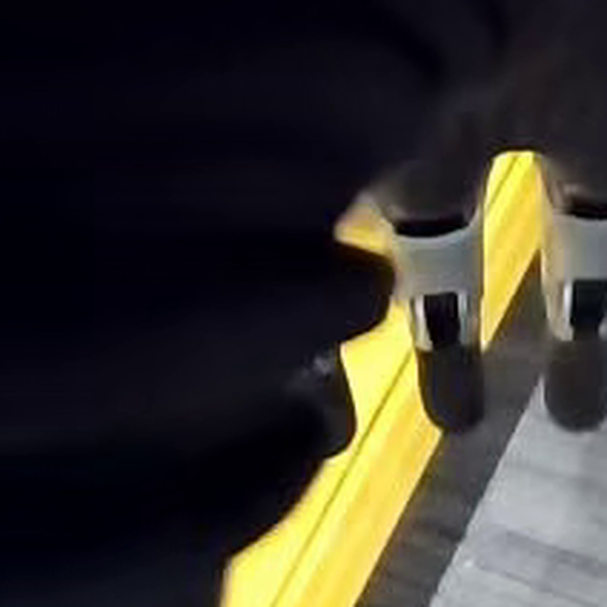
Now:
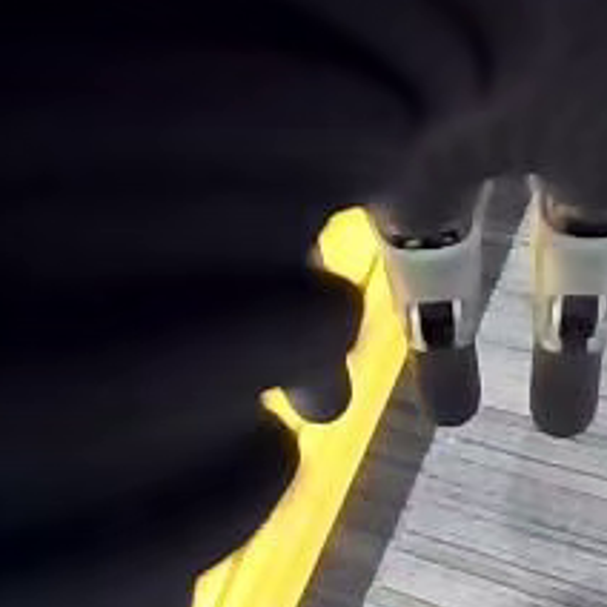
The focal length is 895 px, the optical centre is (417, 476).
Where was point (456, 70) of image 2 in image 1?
on the gripper
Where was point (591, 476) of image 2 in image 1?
out of view
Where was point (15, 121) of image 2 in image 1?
on the gripper
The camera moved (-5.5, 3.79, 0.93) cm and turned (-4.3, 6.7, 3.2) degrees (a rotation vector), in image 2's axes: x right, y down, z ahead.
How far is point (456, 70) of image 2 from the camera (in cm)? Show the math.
Match in image 1: it moves with the camera, so can't triangulate
Depth ≈ 7.2 cm
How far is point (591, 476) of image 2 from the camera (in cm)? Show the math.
Match in image 1: out of view, so can't triangulate
Depth ≈ 61.5 cm
